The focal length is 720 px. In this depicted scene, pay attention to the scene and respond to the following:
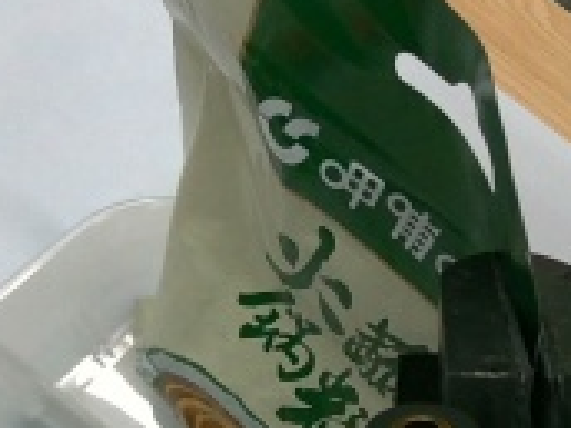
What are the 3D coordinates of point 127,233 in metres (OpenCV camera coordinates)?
(-0.041, 0.006, 0.210)

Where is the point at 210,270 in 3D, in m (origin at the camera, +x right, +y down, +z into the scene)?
(-0.017, 0.014, 0.180)

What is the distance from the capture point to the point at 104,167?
0.884 ft

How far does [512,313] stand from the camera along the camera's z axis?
88 millimetres

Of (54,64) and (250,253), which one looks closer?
(250,253)

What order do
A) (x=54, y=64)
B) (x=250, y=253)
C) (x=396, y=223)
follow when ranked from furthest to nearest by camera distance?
(x=54, y=64)
(x=250, y=253)
(x=396, y=223)

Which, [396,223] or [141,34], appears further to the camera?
[141,34]

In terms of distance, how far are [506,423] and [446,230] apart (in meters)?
0.046

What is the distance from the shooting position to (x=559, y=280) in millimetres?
98

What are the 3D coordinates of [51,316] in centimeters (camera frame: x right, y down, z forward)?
(-6.1, 2.8, 21.0)

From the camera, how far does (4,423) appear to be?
22.2 centimetres

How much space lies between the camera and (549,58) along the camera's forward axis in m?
0.345

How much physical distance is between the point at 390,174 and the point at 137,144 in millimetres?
174

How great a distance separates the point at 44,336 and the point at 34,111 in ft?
0.318

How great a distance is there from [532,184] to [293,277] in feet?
0.534

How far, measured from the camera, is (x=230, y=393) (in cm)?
18.4

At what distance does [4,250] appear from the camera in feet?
0.827

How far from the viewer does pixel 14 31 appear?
0.292 m

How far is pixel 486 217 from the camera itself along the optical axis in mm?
107

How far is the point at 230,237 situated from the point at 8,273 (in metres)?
0.106

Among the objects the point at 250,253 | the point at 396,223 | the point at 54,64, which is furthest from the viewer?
the point at 54,64

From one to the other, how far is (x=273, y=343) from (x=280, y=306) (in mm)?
10
